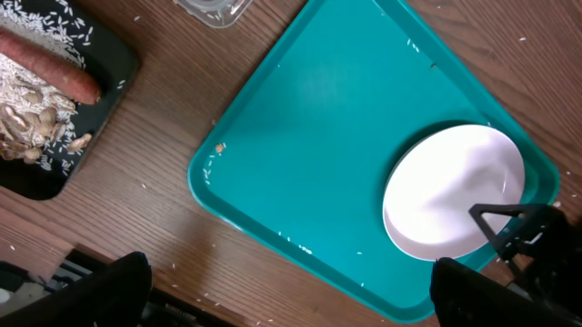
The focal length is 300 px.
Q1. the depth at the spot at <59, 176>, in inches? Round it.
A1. about 12 in

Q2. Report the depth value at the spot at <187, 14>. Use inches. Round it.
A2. about 11 in

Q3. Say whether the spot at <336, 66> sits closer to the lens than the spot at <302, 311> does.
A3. yes

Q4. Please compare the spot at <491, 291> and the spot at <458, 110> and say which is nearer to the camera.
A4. the spot at <491, 291>

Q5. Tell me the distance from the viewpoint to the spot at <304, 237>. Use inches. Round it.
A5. about 15 in

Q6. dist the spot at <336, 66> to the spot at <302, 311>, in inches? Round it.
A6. about 13 in

